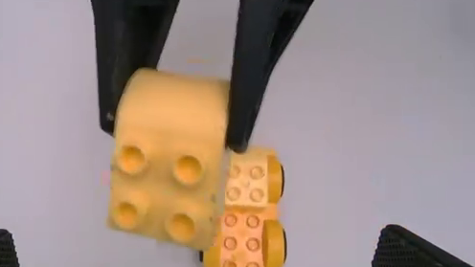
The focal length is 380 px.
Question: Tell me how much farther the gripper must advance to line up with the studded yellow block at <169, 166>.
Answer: 1.5 cm.

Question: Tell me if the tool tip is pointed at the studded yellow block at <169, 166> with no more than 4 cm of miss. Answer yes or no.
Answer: Yes.

